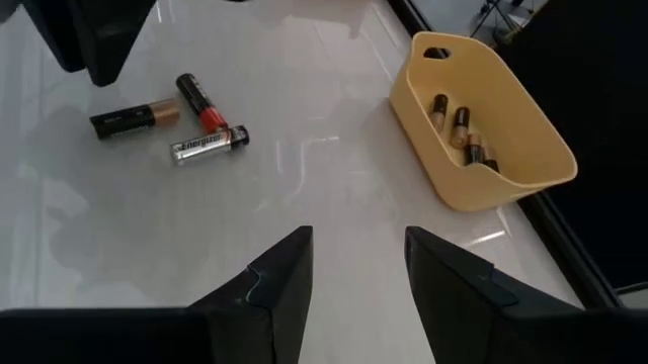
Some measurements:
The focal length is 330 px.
**what's the camera-frame offset from the silvery battery at 217,143 to the yellow bin at 471,76 (left/right, up/down, forward/back)? (Unit: cm)**
21.0 right / 7.9 up / 10.8 forward

**In which horizontal direction in the image must the small silver-and-black cylindrical battery at 441,97 be moved to line up with the gripper?**
left

**Will the fingertips go beyond the small silver-and-black cylindrical battery at 441,97 if the gripper is pushed forward 53 centimeters?**
yes

**Up or down: which image direction moves the gripper toward the small silver-and-black cylindrical battery at 441,97?**
up

